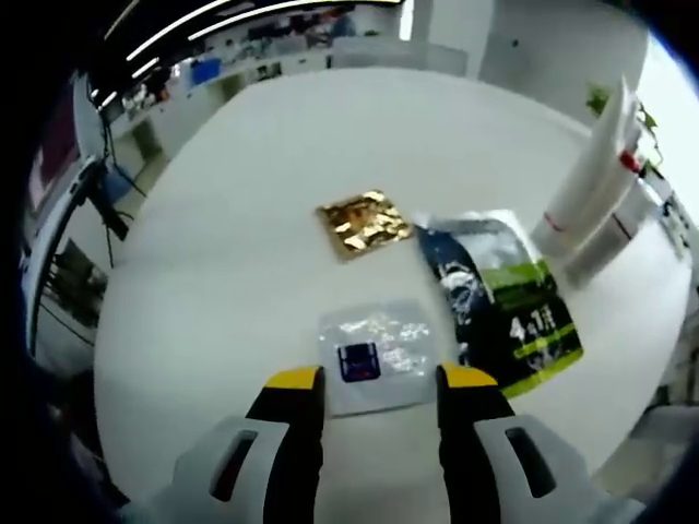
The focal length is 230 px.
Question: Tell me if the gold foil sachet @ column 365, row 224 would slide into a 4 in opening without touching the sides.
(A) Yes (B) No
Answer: (A)

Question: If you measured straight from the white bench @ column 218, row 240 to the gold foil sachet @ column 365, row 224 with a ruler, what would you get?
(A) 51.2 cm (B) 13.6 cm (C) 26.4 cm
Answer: (B)

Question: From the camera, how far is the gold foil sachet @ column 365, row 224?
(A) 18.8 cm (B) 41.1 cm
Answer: (A)

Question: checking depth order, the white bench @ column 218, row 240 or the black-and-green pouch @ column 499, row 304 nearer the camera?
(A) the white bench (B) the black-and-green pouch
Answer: (B)

